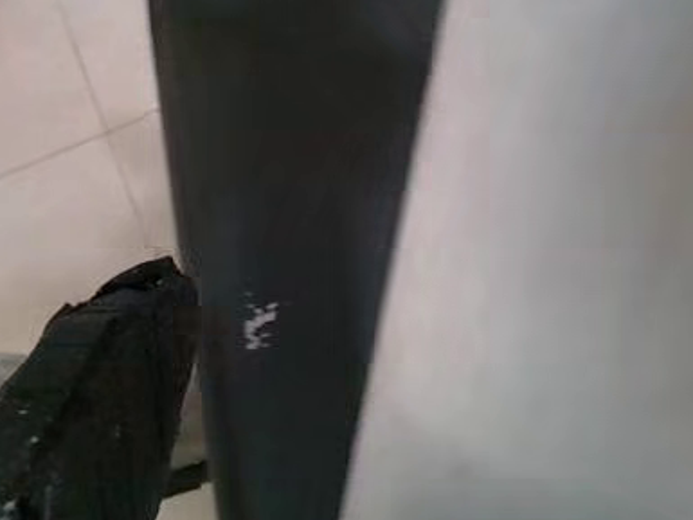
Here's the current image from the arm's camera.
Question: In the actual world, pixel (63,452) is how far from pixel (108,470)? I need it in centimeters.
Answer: 0.9 centimeters

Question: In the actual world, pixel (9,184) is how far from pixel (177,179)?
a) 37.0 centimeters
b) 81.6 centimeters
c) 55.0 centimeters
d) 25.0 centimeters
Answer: b

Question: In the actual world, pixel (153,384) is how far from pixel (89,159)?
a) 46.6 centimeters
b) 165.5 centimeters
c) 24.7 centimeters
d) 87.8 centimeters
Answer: d

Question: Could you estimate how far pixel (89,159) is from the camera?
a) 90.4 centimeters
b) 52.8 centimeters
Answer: a

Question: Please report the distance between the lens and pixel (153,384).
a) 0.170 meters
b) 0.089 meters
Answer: b

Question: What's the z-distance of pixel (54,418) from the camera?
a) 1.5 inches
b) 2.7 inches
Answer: b

